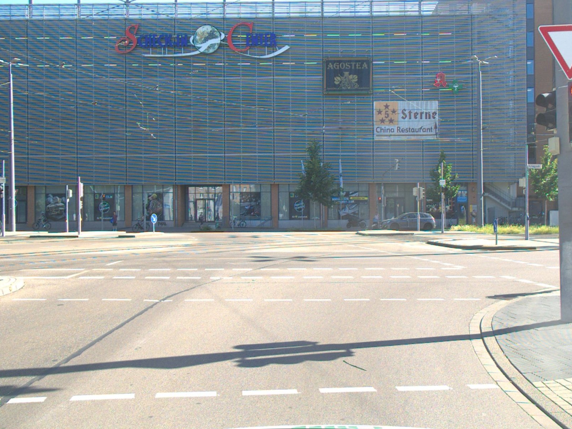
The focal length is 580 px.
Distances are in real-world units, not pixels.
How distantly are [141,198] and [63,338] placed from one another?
193 feet

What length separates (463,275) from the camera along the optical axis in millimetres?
13575

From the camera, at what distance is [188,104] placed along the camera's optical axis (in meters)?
63.1

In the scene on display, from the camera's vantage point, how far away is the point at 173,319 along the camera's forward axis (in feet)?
26.8

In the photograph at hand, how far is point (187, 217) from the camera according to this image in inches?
2594

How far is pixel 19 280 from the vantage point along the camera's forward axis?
11.4 m

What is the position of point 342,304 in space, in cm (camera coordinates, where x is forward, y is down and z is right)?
(958, 142, 94)

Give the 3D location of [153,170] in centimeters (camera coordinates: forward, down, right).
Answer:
(6334, -459, -1438)

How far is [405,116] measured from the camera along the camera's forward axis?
61.9 m

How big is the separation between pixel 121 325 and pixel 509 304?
632cm

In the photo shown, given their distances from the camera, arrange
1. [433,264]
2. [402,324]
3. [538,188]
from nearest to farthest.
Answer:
1. [402,324]
2. [433,264]
3. [538,188]

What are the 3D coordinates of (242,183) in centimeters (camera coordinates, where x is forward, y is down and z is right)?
(6277, -316, -473)

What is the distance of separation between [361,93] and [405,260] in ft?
153

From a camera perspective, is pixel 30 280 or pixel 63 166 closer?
pixel 30 280

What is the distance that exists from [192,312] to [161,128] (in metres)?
57.2

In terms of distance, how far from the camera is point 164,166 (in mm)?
63309

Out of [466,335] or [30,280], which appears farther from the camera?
[30,280]

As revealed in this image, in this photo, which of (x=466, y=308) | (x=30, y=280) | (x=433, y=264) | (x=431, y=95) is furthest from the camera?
(x=431, y=95)

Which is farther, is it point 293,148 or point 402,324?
point 293,148

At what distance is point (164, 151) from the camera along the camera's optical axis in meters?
63.3

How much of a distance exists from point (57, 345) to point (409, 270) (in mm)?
9849

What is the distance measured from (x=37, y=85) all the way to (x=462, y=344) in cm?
6799

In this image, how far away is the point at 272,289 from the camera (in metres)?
11.4
